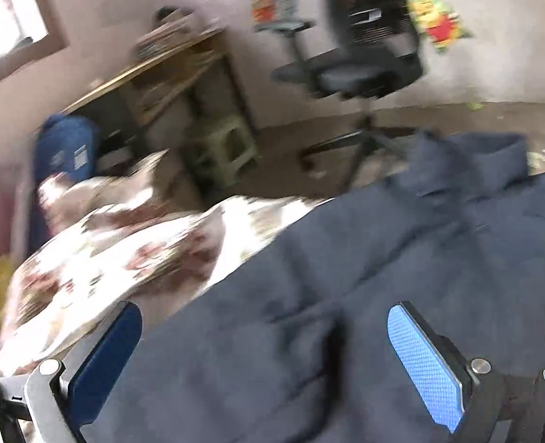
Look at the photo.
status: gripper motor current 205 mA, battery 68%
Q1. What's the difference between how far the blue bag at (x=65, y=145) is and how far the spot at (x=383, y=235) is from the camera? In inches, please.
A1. roughly 9.8 inches

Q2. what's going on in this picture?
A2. a gripper with two blue-padded fingers is held over a dark navy garment lying on a floral cover, with a desk and an office chair blurred in the background.

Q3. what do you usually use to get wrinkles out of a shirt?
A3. an iron or a steamer

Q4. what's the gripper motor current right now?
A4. the gripper motor current is 205 mA.

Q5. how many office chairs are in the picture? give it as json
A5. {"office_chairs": 1}

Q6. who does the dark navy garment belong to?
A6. i can't tell from the photo who owns it.

